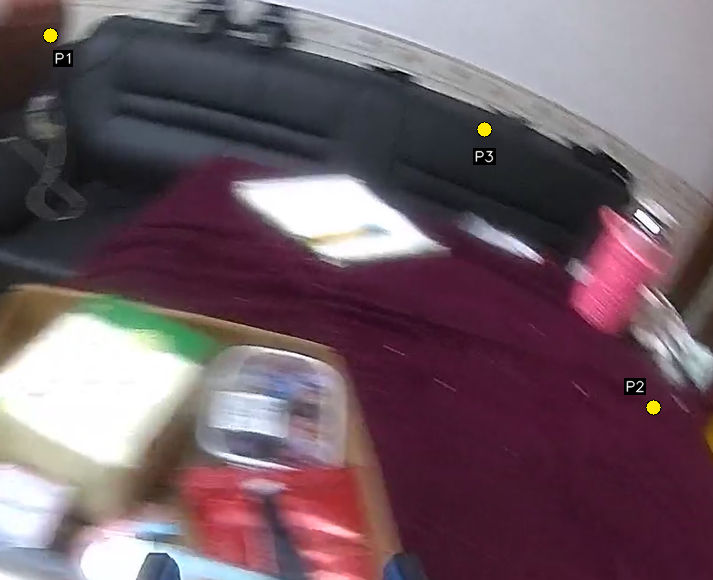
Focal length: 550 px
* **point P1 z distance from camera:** 1383 mm
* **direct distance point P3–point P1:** 1345 mm
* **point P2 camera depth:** 571 mm
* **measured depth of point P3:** 1581 mm
